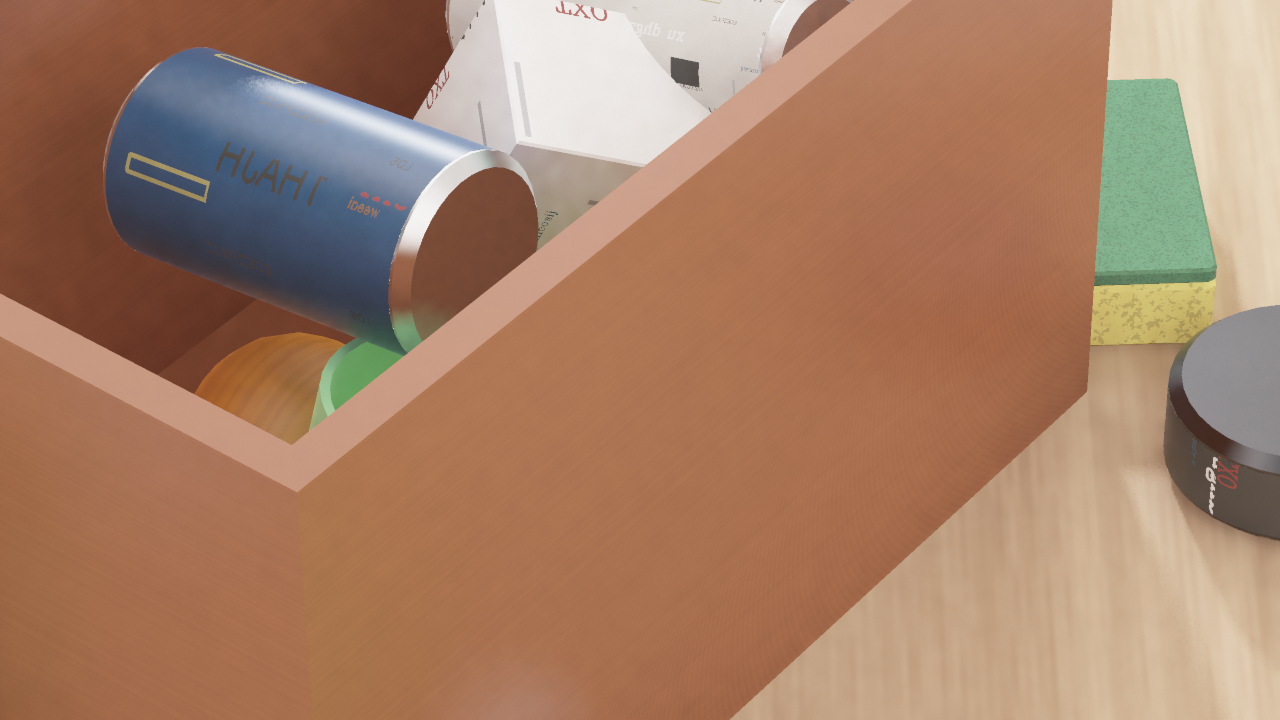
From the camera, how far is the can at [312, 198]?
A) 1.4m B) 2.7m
A)

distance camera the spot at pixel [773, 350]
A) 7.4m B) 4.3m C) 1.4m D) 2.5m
C)

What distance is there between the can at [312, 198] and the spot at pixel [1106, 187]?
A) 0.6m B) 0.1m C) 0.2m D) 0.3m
D)

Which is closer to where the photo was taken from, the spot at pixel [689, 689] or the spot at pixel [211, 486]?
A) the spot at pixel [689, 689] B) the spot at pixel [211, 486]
B)

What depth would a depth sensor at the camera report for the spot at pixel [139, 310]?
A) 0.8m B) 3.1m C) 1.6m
C)

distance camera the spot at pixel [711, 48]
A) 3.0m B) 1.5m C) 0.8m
B)

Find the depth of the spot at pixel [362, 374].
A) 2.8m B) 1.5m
B)

